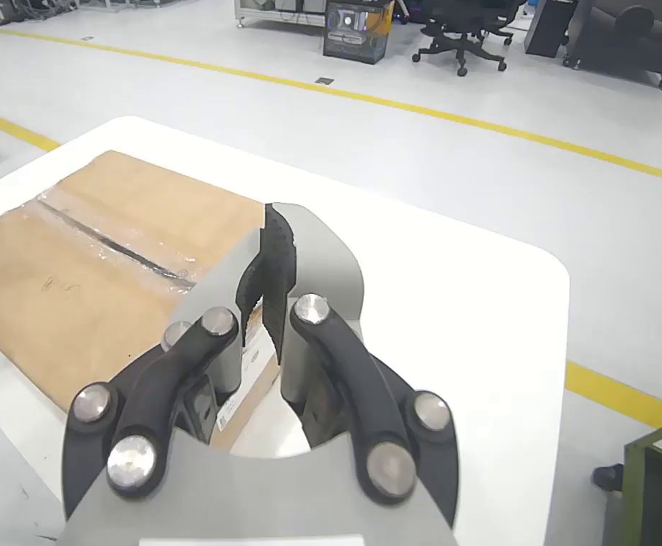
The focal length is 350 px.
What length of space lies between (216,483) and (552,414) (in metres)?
0.453

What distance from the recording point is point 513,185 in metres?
1.768

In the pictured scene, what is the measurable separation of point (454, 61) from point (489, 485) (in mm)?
3217

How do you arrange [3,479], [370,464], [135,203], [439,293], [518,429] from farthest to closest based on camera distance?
[3,479] → [439,293] → [518,429] → [135,203] → [370,464]

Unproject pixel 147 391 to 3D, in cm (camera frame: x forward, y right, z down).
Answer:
(6.7, -3.7, 2.5)

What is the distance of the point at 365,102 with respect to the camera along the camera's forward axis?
7.276 ft

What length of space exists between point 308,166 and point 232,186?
117.3 cm

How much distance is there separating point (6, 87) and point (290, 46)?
2384 millimetres

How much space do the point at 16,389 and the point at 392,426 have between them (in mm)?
487

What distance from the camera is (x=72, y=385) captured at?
21.5 centimetres

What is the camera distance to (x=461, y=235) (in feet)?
1.898

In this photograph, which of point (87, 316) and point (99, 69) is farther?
point (99, 69)

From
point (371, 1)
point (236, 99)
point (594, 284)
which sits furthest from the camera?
point (371, 1)

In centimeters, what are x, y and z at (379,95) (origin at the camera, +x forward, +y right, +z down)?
(230.6, 32.4, -119.9)

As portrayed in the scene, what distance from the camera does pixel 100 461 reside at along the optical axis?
0.197 feet

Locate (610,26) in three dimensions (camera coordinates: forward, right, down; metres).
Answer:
(2.641, 2.182, -1.877)

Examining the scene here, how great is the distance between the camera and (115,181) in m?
0.349

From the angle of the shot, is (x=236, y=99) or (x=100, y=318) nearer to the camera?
(x=100, y=318)

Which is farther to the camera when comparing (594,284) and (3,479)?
(594,284)

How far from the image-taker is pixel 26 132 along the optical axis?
5.683ft

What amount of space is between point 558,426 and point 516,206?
146.6 cm

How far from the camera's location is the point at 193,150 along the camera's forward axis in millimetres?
683

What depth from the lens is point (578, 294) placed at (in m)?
1.374
